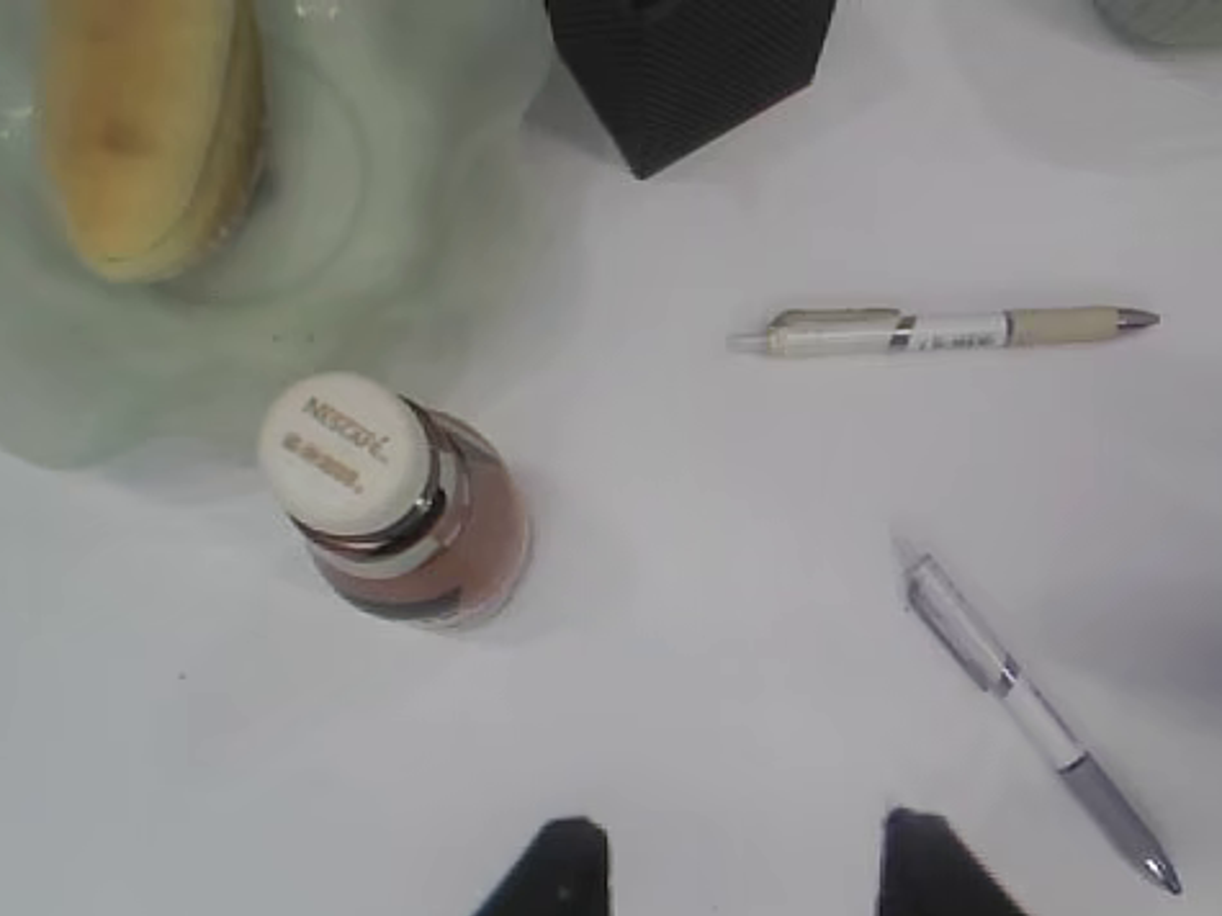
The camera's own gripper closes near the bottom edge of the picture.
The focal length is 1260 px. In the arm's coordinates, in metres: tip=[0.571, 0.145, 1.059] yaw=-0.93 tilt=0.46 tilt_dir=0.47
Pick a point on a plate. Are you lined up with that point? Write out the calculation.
Plate: pixel (1, 310)
Where the gripper would land: (651, 750)
Error right in the picture: about -0.199 m
Error up in the picture: about 0.132 m
Picture right, in the arm's axes = (cos(yaw), sin(yaw)) = (cos(-0.93), sin(-0.93)) = (0.598, -0.802)
Picture up, in the arm's axes = (-sin(yaw), cos(yaw)) = (0.802, 0.598)
Move = error right * picture right + error up * picture up = -0.199 * (0.598, -0.802) + 0.132 * (0.802, 0.598) = (-0.013, 0.239) m
Target = tip + move = (0.571, 0.145) + (-0.013, 0.239) = (0.558, 0.384) m
Length of the move = sqrt((-0.013)^2 + 0.239^2) = 0.239 m
Lined up (within 0.02 m)? 0.239 >= 0.02, so no
